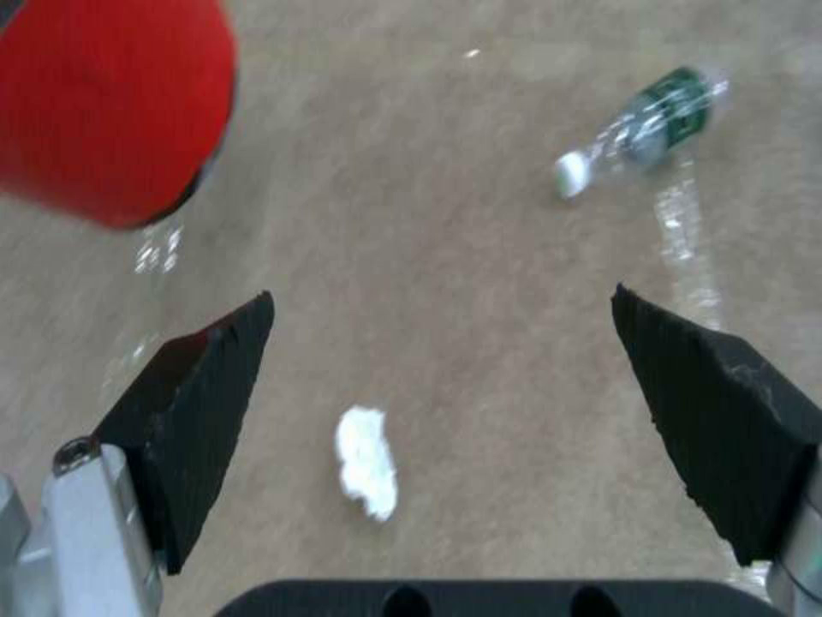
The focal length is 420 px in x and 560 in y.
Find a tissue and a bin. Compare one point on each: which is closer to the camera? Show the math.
Tissue: at (366, 463), depth ~ 33.4 cm
Bin: at (111, 103), depth ~ 21.0 cm
Compare the depths: 21.0 < 33.4
Answer: bin
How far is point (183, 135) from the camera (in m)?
0.262
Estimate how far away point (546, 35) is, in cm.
50.5
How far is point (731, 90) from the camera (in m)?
0.470
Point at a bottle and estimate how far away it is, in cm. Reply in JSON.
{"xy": [642, 128], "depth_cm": 39.9}
